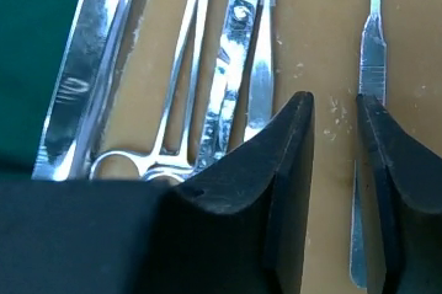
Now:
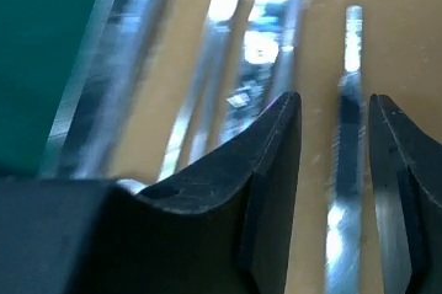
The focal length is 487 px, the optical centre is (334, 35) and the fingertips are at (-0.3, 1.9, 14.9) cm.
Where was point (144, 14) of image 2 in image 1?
out of view
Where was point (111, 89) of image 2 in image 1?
[99, 63]
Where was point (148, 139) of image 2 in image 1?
[138, 111]
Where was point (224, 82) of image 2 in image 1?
[206, 49]
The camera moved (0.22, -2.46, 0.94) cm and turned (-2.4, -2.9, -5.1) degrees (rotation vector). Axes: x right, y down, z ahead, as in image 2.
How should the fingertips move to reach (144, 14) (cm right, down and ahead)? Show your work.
Same point in image 1: out of view, so can't triangulate
Estimated depth ≈ 17.6 cm
Right of the camera = (x - centre x) · depth / focal length = (144 - 334) · 17.6 / 487 = -6.9 cm
Down from the camera = (y - centre y) · depth / focal length = (14 - 35) · 17.6 / 487 = -0.8 cm
Offset = (right, down, depth) - fingertips = (-6.9, -0.8, 17.6) - (-0.3, 1.9, 14.9) = (-6.6, -2.7, 2.7) cm
Would closing now pinch that exact spot? no
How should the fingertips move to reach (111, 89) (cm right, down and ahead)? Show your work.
Same point in image 1: (99, 63)
Lens distortion: small
Without the rotation = (99, 63) rotated by (2.4, 2.9, 5.1) degrees = (128, 23)
Parallax in y = 23 - 89 = -66 px
Pixels from centre = 23 - 35 = -12 px
Depth = (focal length · move down - pixels from centre · move ahead) / parallax = (487 · (-2.46) - (-12) · 0.94) / (-66) = (-1198.02 - (-11.28)) / (-66) = -1186.74 / (-66) = 18.0 cm
Right of the camera = (x - centre x) · depth / focal length = (111 - 334) · 18.0 / 487 = -8.2 cm
Down from the camera = (y - centre y) · depth / focal length = (89 - 35) · 18.0 / 487 = 2.0 cm
Offset = (right, down, depth) - fingertips = (-8.2, 2.0, 18.0) - (-0.3, 1.9, 14.9) = (-7.9, 0.1, 3.1) cm
Would closing now pinch that exact spot? no
